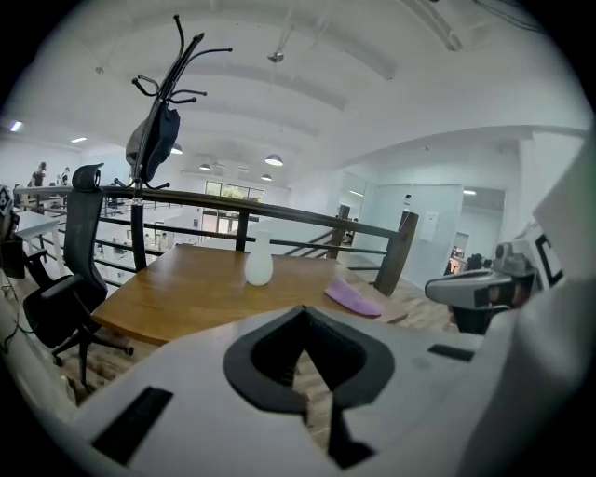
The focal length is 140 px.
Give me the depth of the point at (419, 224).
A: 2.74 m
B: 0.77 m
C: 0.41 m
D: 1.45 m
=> A
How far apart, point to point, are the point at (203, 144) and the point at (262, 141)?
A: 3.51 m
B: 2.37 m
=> B
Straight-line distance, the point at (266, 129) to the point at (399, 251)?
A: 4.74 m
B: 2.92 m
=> A
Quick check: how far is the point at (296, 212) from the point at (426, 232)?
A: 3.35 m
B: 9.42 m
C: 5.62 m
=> A
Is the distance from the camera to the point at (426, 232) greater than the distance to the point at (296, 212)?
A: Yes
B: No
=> A
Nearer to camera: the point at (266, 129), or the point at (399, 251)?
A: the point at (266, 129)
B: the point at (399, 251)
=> B
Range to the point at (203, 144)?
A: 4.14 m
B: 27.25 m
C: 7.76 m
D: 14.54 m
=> A
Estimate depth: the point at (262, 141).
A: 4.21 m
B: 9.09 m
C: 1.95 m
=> A
